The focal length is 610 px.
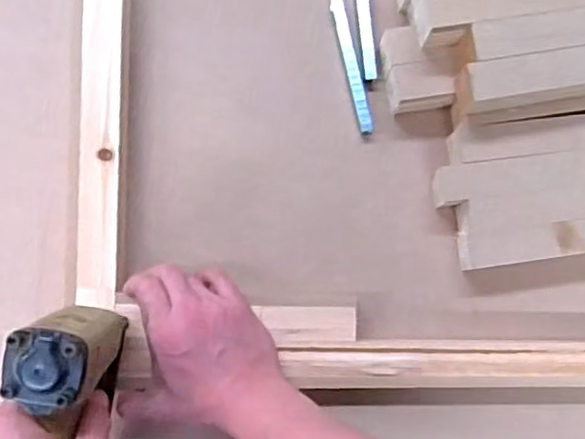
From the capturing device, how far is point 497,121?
0.52 metres

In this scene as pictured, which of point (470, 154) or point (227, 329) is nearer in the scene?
point (227, 329)

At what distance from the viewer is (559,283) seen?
0.55 metres

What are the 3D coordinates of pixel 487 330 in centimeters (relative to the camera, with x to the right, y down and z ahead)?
(18.0, 10.3, 54.1)

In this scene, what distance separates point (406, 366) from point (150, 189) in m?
0.27

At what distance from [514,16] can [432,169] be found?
0.460 ft

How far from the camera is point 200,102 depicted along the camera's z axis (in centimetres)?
56.1

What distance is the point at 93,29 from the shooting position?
1.769 ft

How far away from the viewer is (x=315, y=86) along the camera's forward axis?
0.56m

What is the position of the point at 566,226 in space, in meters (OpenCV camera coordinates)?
(0.239, 0.005, 0.513)

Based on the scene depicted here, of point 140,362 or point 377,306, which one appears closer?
point 140,362

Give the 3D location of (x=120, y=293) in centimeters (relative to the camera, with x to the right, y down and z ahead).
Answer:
(-13.8, 6.2, 51.4)

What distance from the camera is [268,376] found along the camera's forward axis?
0.47m

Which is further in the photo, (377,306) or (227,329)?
(377,306)

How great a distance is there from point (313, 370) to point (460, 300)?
6.01 inches

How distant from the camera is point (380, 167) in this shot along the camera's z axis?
55.6 cm

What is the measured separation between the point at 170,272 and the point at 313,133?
17.8 cm

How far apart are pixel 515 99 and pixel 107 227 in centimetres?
34.5

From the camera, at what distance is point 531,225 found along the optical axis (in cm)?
51.7

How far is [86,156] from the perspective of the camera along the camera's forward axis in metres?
0.52

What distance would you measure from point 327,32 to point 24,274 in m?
0.33
